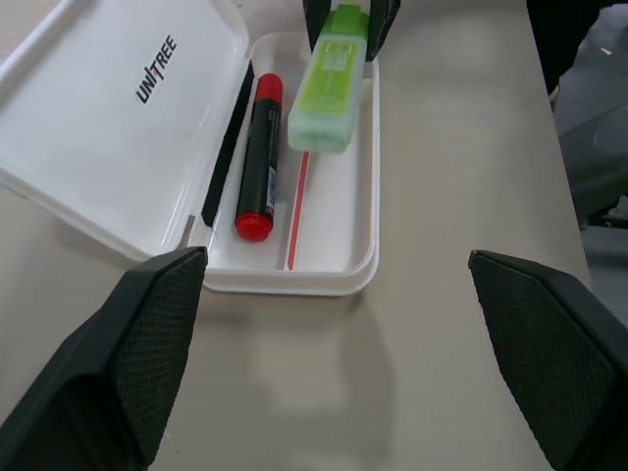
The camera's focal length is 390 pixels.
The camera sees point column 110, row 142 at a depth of 16.4 cm.
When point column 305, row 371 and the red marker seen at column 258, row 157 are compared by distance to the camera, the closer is point column 305, row 371.
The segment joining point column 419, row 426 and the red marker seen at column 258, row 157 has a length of 14.9 cm.
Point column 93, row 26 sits 16.7 cm from the camera.
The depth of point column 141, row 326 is 6.6 cm.
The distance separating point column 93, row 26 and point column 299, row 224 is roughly 12.7 cm.
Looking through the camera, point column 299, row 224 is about 20.0 cm away.
